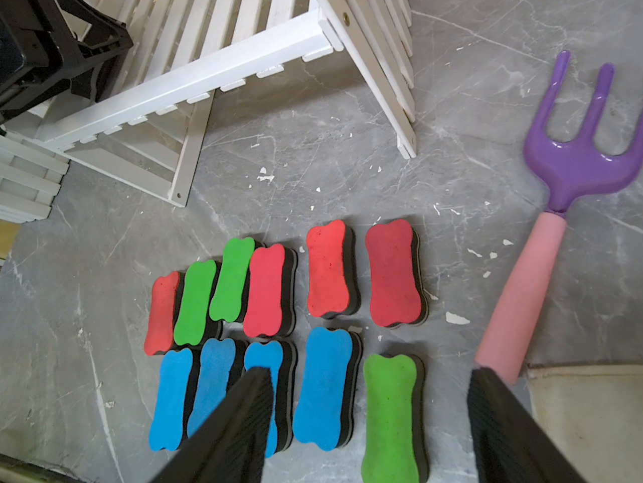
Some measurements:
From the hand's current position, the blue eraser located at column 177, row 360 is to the left.
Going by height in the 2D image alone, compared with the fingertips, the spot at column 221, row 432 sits lower.
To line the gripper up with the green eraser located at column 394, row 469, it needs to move 2 centimeters to the right.
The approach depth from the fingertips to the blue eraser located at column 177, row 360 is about 14 centimeters.
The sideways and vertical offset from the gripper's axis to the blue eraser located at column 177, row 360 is 17 centimeters to the left and 17 centimeters down.
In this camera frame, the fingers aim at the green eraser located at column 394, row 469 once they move down.
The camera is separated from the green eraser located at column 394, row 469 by 20 centimeters.
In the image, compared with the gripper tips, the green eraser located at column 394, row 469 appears lower.
